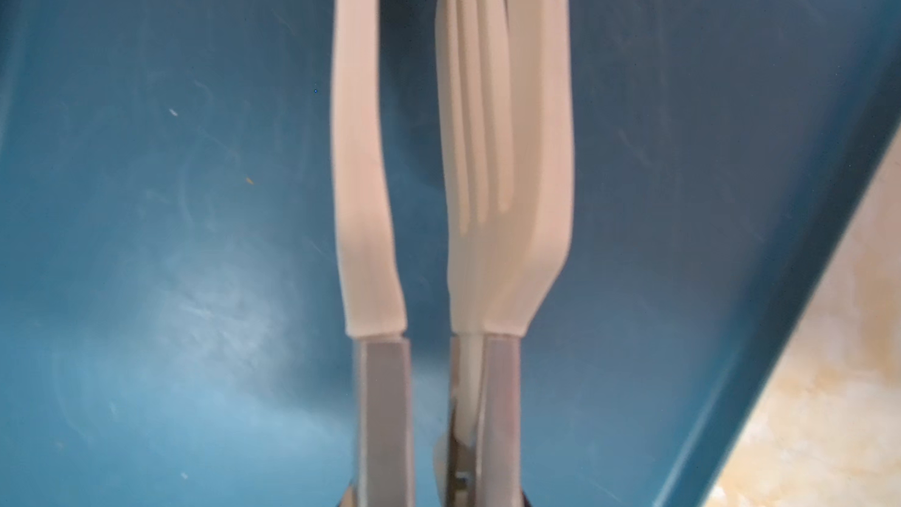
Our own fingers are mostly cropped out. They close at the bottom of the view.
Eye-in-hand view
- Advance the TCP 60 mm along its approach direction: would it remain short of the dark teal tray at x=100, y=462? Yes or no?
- no
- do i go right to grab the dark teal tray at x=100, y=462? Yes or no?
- no
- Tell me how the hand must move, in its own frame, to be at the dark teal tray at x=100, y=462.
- left: 102 mm / down: 22 mm / forward: 29 mm
